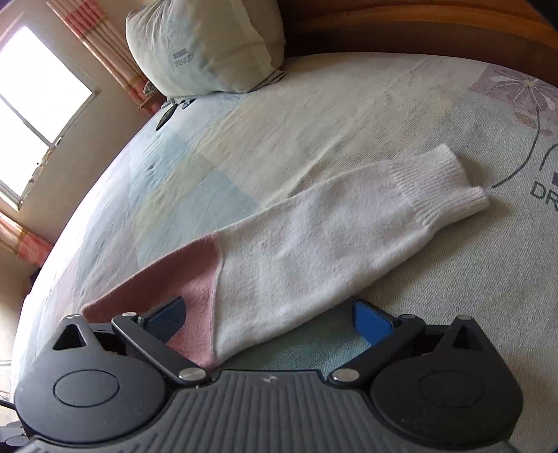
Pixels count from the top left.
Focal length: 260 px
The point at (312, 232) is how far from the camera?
It's about 0.185 meters away.
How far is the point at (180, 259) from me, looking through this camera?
Its depth is about 0.222 meters.
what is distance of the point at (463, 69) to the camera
0.185 meters.
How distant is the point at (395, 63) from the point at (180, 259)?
Roughly 0.355 meters in a straight line.
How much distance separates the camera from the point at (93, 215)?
It's 0.682 meters away.
